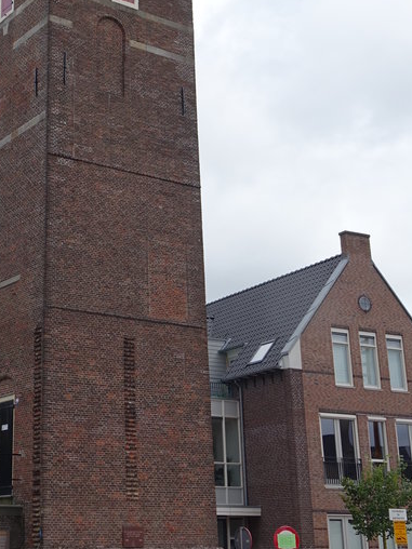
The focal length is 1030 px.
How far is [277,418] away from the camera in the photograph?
38981 mm

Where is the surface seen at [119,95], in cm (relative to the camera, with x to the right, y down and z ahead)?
(-216, -449, 2552)

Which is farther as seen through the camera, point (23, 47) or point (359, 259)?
point (359, 259)

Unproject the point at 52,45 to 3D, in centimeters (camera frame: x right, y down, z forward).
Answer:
(-372, -554, 2440)

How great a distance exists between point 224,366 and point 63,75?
802 inches

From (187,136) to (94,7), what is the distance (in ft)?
13.7

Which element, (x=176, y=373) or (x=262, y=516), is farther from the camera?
(x=262, y=516)

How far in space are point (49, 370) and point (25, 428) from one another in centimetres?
141

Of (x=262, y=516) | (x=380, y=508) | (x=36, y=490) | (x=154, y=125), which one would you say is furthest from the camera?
(x=262, y=516)

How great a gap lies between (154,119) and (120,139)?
4.50ft

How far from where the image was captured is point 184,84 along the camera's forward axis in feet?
89.1

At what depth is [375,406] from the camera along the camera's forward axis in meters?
40.6

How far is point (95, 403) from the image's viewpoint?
23.2 m

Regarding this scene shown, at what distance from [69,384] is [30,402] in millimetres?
940

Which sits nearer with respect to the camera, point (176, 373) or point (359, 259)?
point (176, 373)

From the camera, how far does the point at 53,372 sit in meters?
22.6

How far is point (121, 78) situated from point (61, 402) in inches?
332

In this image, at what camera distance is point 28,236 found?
23878mm

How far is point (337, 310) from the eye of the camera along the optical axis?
4056 centimetres

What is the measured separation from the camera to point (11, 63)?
85.4ft

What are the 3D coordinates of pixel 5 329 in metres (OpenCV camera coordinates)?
(-4.71, 1.28, 24.26)

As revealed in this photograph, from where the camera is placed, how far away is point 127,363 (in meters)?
24.0

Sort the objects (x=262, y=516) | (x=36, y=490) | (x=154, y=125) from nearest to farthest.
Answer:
(x=36, y=490), (x=154, y=125), (x=262, y=516)
